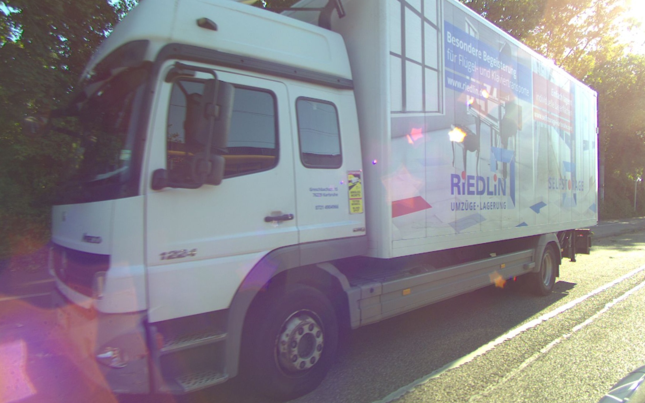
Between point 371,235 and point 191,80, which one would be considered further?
point 371,235

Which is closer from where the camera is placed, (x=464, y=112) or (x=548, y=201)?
(x=464, y=112)

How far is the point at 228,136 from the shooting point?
251cm

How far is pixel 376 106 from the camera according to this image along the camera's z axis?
370 cm

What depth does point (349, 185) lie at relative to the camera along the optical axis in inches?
138

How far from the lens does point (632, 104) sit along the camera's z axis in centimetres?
3046

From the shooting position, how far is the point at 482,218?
4870mm

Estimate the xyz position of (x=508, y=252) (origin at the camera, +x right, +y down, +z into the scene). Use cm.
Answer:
(258, 69, 561)

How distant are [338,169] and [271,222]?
33.2 inches

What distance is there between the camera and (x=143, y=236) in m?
2.27

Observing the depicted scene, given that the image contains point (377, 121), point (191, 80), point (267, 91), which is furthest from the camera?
point (377, 121)

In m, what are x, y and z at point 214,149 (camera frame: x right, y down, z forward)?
(-0.72, -0.33, 2.56)

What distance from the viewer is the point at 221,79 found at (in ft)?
8.16

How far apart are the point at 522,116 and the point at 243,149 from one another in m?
4.58

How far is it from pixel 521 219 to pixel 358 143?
10.9 ft

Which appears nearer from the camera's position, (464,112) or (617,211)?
(464,112)

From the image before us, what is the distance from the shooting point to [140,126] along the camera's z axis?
2.29 metres

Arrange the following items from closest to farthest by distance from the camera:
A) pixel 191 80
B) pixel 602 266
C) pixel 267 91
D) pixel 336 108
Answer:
1. pixel 191 80
2. pixel 267 91
3. pixel 336 108
4. pixel 602 266

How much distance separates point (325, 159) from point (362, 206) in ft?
1.96

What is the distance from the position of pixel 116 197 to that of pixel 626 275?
966 cm

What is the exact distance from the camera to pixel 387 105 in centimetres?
364

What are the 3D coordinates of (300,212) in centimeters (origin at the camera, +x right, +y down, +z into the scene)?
(-17, 8, 309)

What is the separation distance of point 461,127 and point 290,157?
7.88 ft
